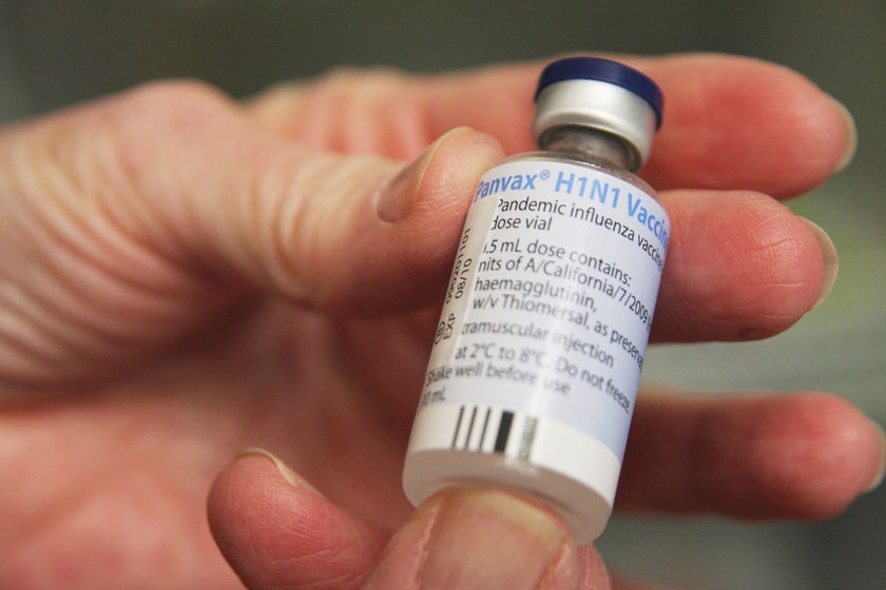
The vaccine vial seen at (551,306) has a width of 2.2 cm.
Of the vaccine vial seen at (551,306) and the dark blue flip-off cap, the one you would call bigger is the vaccine vial.
